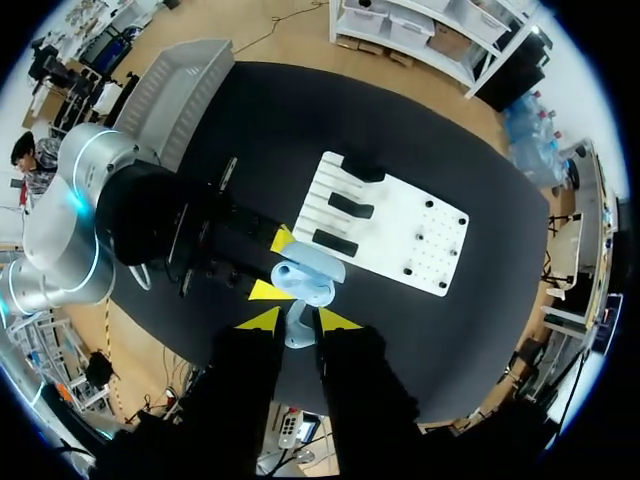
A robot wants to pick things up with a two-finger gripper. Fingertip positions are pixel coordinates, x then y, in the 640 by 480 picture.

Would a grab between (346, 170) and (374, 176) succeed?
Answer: No

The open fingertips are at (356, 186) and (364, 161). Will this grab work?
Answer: Yes

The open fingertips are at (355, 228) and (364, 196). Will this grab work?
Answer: Yes

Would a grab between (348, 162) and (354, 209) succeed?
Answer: No

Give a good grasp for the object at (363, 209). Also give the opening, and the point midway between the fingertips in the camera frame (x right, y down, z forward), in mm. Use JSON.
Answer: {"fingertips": [[343, 220], [353, 195]], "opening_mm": 42, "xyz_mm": [63, -39, 322]}

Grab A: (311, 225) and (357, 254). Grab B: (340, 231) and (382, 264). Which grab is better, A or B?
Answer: A

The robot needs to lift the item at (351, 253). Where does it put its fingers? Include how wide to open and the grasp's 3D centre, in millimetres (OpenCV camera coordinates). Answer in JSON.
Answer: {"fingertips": [[328, 255], [338, 230]], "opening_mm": 41, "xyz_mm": [40, 14, 321]}

